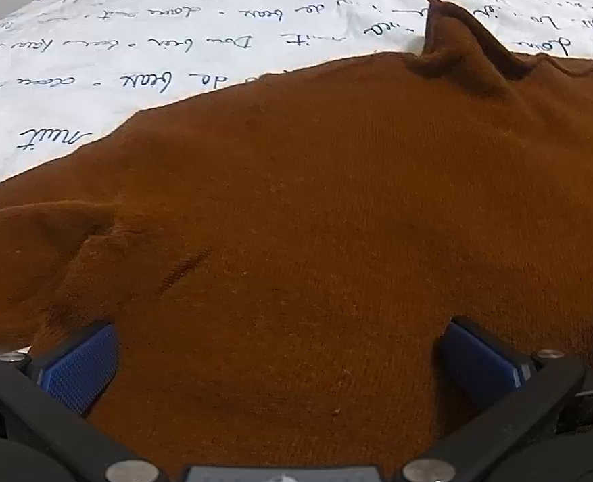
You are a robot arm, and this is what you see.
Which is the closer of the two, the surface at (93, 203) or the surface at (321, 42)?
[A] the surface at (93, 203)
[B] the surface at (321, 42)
A
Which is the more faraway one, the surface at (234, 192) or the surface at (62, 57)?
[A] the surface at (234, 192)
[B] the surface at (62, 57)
B
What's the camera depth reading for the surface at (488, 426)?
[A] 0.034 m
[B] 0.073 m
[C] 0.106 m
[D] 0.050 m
B
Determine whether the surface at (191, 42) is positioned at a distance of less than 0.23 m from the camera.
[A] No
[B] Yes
A
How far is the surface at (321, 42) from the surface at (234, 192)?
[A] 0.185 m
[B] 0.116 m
A
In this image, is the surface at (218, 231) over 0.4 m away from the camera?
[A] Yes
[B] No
B
